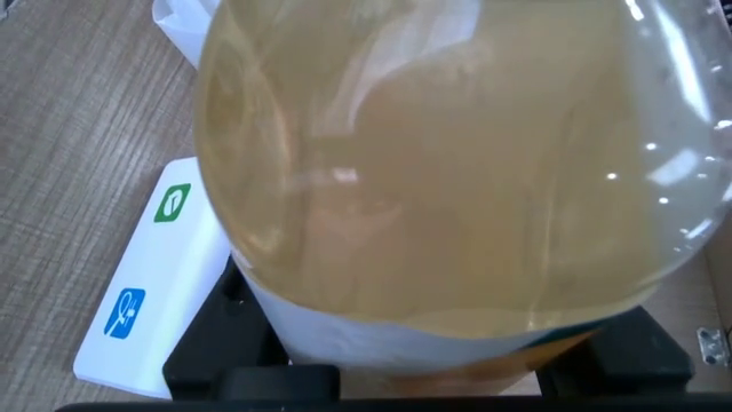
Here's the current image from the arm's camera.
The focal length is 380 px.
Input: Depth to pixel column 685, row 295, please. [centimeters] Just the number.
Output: 35.3
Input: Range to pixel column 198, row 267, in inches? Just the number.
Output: 5.4
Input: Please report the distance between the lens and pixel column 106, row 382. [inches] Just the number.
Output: 5.0
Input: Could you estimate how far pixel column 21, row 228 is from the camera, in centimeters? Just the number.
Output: 13.7
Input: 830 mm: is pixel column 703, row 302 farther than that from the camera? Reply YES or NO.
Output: NO
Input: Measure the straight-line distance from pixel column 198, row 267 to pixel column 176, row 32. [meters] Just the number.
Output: 0.117
